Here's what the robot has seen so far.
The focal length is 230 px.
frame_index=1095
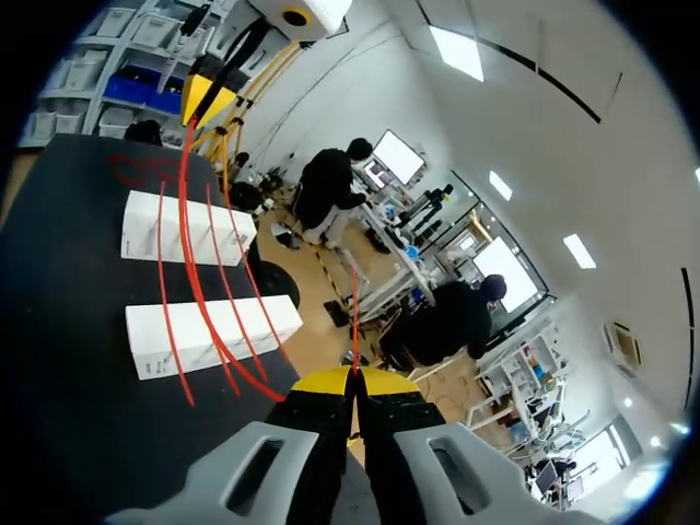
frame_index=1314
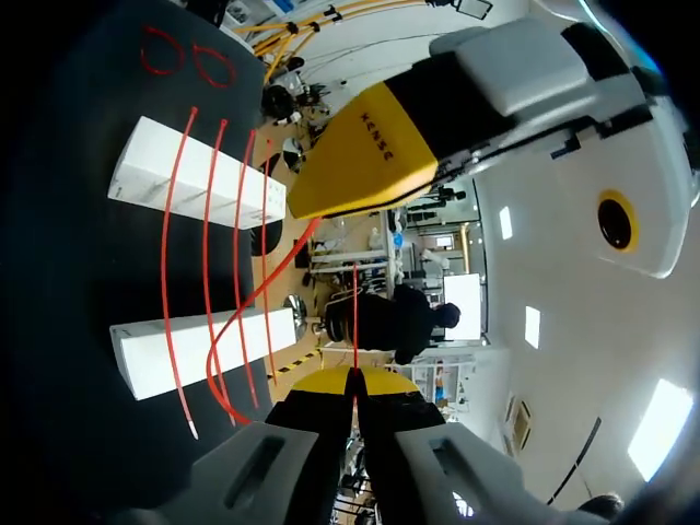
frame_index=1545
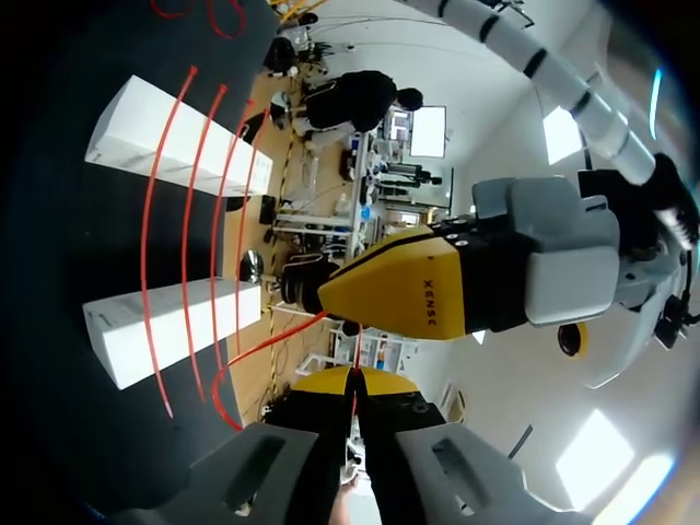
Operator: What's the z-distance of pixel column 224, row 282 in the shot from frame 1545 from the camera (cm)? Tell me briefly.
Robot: Roughly 34 cm from the viewpoint.
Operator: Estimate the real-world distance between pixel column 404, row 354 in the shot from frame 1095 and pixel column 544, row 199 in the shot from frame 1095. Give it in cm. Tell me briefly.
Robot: The distance is about 297 cm.
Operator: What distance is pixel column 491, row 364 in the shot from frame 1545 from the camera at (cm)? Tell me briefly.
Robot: Depth: 251 cm.
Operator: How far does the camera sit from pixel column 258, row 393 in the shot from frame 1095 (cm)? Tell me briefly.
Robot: The camera is 33 cm from pixel column 258, row 393 in the shot from frame 1095.
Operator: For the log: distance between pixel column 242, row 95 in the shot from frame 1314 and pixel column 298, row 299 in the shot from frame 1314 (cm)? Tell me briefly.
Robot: 157 cm
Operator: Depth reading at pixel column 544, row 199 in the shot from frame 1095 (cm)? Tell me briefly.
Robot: Roughly 236 cm from the viewpoint.
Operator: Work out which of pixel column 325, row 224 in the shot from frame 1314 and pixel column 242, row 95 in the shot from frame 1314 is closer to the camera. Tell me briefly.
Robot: Looks like pixel column 242, row 95 in the shot from frame 1314.
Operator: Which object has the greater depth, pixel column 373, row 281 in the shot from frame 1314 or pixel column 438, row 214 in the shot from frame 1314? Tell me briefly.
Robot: Farther: pixel column 438, row 214 in the shot from frame 1314
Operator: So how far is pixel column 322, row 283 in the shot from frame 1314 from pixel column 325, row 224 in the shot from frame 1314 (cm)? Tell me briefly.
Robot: About 62 cm.
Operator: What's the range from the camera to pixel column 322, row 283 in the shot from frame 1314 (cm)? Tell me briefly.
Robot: Approximately 222 cm.
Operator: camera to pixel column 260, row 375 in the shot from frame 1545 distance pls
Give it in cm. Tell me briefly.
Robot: Its depth is about 193 cm.
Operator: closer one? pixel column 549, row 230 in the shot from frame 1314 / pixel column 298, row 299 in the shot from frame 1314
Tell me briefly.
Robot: Pixel column 298, row 299 in the shot from frame 1314 is nearer the lens.
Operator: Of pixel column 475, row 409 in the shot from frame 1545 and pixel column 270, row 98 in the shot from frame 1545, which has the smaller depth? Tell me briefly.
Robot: The closer one is pixel column 270, row 98 in the shot from frame 1545.
